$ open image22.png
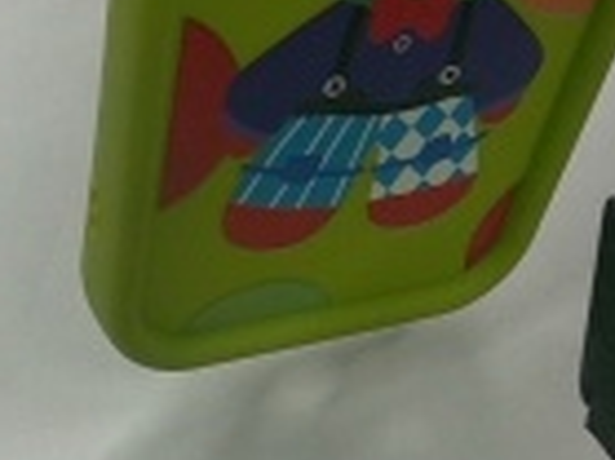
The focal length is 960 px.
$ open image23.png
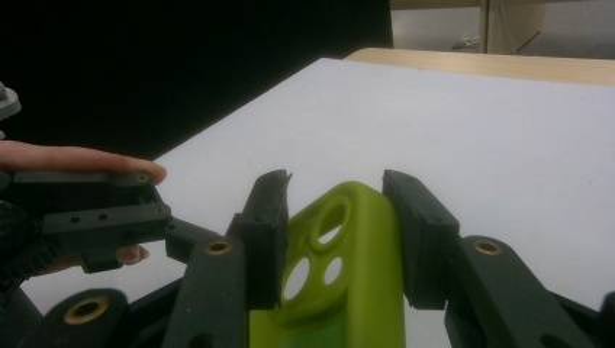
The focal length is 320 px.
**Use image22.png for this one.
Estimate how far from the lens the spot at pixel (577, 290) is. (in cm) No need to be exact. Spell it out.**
twenty centimetres

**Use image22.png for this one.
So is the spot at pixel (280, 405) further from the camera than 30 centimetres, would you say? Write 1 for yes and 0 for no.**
0

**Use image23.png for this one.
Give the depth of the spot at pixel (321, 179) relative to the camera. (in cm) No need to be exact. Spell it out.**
twenty-nine centimetres

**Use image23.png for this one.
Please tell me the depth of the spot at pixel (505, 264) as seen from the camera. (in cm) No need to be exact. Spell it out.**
six centimetres

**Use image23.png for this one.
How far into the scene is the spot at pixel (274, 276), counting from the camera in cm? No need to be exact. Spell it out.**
eight centimetres

